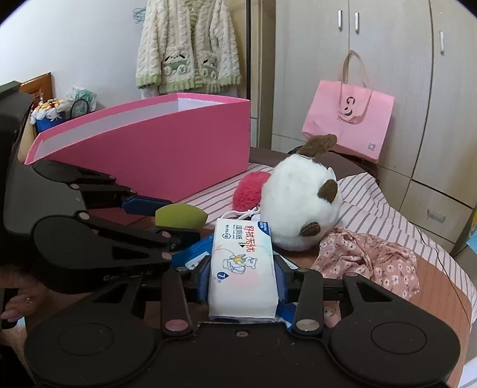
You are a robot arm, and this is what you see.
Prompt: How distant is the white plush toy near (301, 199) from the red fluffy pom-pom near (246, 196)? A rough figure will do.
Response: Roughly 76 millimetres in a straight line.

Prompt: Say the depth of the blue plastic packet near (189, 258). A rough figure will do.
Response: About 170 millimetres from the camera.

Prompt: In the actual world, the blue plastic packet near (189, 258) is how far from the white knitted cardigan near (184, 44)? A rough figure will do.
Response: roughly 1088 millimetres

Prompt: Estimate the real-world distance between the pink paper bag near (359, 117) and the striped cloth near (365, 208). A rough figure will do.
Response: Straight line: 519 millimetres.

